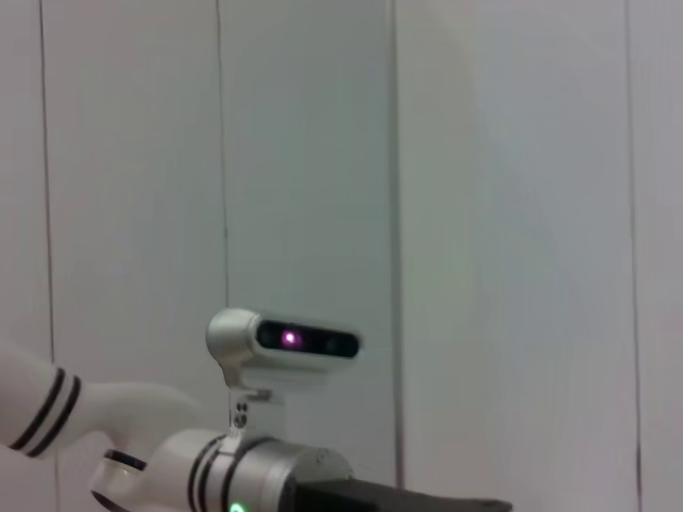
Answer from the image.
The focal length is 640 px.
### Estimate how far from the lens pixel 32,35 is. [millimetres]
1300 mm from the camera.

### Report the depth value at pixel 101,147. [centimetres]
Approximately 132.1 cm.

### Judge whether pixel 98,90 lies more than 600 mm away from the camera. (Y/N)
Y

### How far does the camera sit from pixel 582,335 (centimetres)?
Estimated at 70.3 cm.

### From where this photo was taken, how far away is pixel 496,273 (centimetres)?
The camera is 90.1 cm from pixel 496,273.

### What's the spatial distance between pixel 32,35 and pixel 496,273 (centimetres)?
Just about 103.8 cm.

